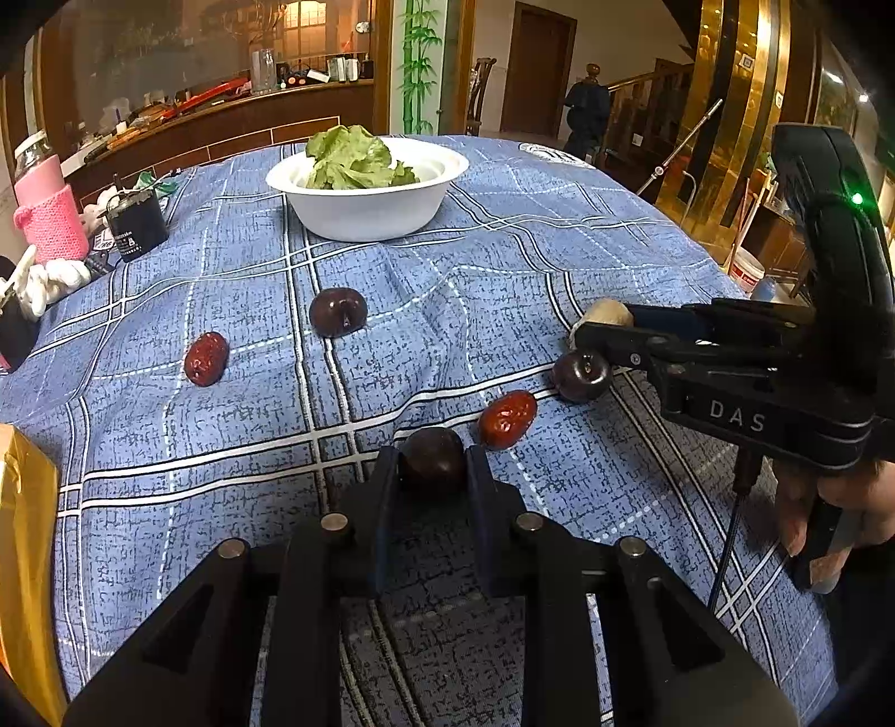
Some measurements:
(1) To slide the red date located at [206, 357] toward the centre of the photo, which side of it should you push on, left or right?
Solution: left
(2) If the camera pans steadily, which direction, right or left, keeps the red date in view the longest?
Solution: left
